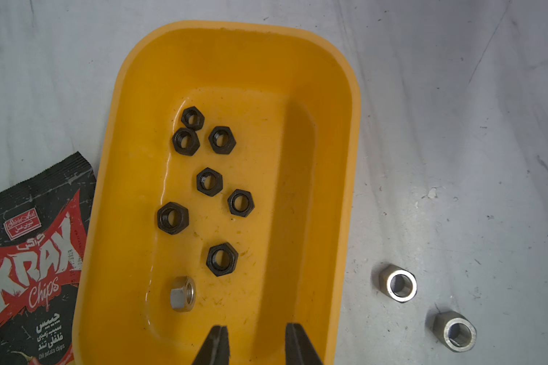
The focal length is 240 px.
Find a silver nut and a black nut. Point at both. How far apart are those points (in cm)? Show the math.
Silver nut: at (452, 328), depth ≈ 19.1 cm
Black nut: at (222, 263), depth ≈ 20.6 cm
Gap across the image ≈ 18.7 cm
Depth gap = 20.6 - 19.1 = 1.5 cm
Total distance = sqrt(gap across the image^2 + depth gap^2) = sqrt(18.7^2 + 1.5^2) = 18.8 cm
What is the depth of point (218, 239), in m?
0.21
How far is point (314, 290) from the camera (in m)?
0.18
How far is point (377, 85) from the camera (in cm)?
21.0
